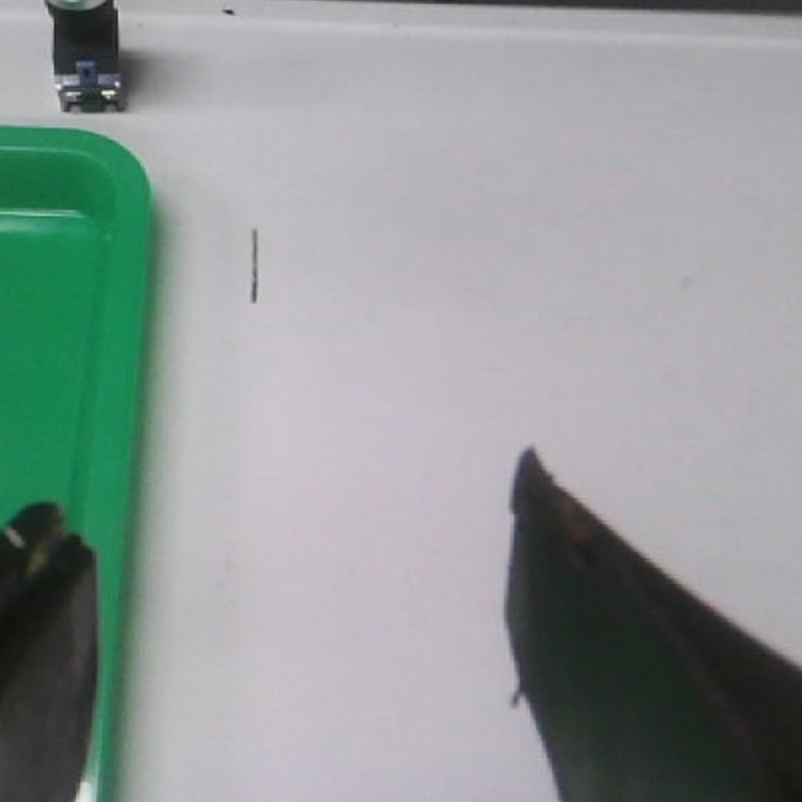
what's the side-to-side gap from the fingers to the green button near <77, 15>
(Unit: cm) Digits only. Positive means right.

-8.9

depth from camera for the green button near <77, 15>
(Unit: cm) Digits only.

41.4

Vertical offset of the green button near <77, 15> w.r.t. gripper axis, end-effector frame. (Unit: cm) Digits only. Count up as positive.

3.7

